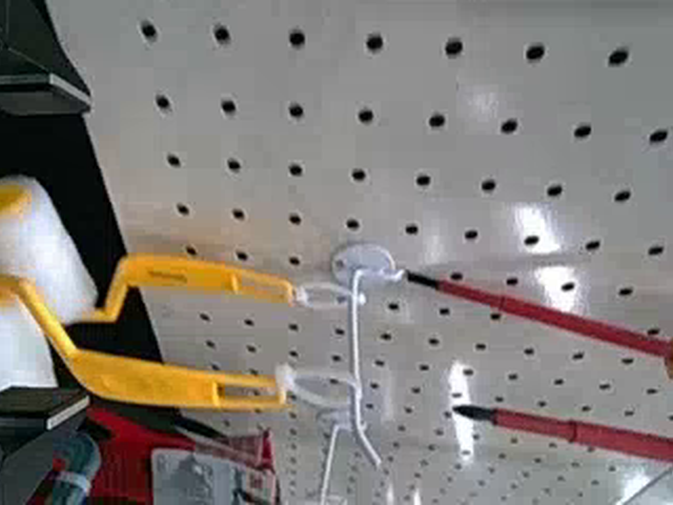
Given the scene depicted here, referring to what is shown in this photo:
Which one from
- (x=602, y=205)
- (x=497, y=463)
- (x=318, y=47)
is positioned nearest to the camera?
(x=318, y=47)

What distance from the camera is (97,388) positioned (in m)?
0.192

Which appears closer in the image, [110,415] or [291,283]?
[291,283]

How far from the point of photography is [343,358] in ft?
1.019

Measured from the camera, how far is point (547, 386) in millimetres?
318

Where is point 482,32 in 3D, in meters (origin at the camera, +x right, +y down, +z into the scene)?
(0.052, -0.079, 0.167)

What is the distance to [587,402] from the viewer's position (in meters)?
0.327

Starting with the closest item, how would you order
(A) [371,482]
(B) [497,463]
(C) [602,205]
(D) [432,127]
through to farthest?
(D) [432,127] → (C) [602,205] → (B) [497,463] → (A) [371,482]

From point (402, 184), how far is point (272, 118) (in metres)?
0.066

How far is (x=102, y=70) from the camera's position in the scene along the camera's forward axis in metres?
0.182

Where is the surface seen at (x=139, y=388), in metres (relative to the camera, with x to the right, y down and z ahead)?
(-0.086, 0.059, 0.191)

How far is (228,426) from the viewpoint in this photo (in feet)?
1.285

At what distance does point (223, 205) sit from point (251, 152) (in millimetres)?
36

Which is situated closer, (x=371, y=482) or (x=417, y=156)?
(x=417, y=156)

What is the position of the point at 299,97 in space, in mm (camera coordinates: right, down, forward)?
(-15, -64, 187)

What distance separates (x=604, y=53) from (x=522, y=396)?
235 mm

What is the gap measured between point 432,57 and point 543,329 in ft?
0.590

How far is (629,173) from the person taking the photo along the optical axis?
0.669 ft

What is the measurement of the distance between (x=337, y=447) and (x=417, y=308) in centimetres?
20.0

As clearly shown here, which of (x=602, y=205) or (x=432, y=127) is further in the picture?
(x=602, y=205)

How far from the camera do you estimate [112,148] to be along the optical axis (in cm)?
20.8

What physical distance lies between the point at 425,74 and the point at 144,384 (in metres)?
0.172

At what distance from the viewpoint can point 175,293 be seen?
278 mm
